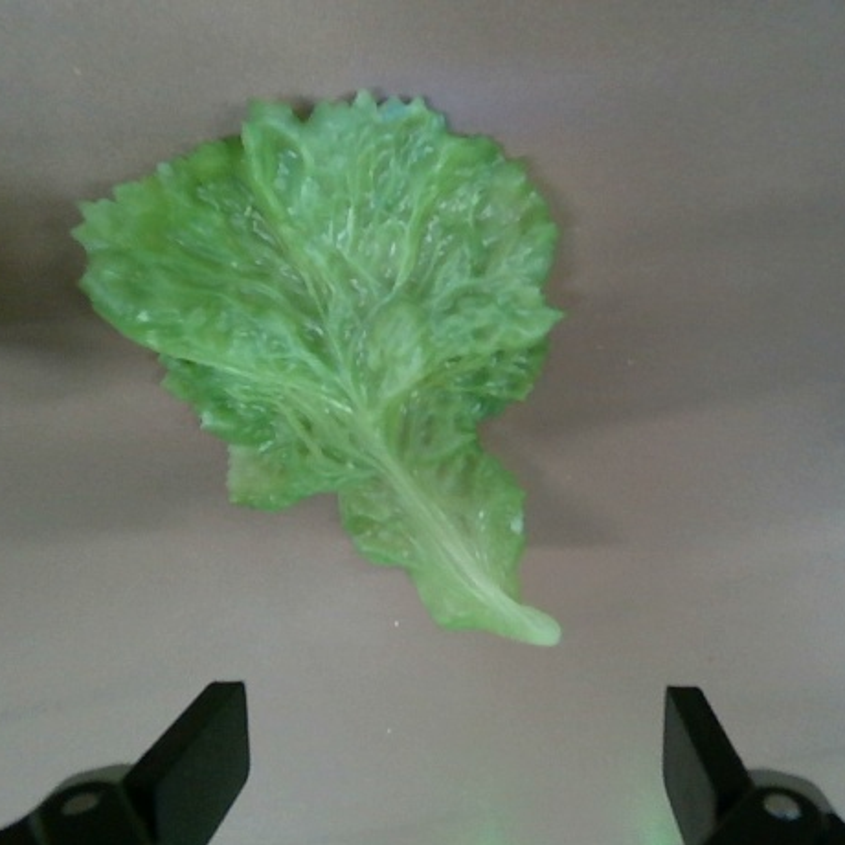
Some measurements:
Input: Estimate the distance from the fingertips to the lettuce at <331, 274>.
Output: It measures 4.3 inches.
